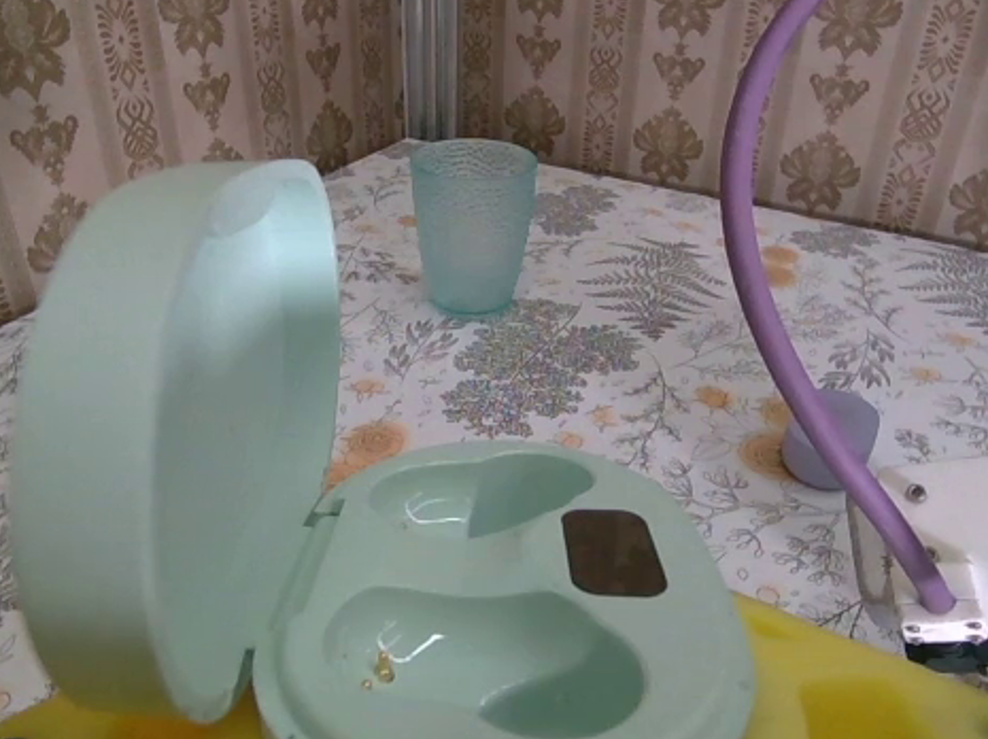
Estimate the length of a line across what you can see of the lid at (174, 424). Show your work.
True span ≈ 3.9 cm
Endpoints: (146, 709), (200, 166)
Span in the image = √((200 - 146)² + (709 - 166)²) = 546 px
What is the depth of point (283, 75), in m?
0.698
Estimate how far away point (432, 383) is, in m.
0.467
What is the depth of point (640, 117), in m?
0.792
